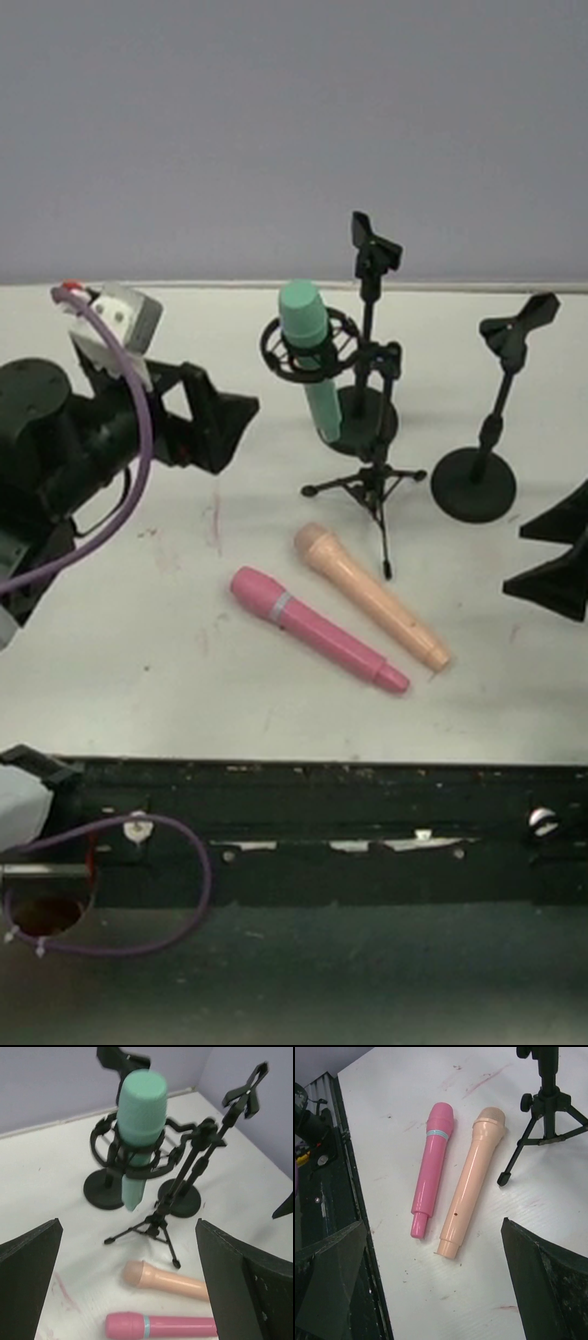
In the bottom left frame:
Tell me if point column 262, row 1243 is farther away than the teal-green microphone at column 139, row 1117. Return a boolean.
True
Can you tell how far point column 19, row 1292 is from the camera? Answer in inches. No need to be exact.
Looks like 4 in.
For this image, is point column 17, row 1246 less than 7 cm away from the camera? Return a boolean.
False
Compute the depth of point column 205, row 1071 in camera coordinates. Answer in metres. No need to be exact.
About 0.88 m from the camera.
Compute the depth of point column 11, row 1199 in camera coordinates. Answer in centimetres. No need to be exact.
Roughly 49 cm from the viewpoint.
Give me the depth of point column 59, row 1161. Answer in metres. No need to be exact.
About 0.58 m from the camera.
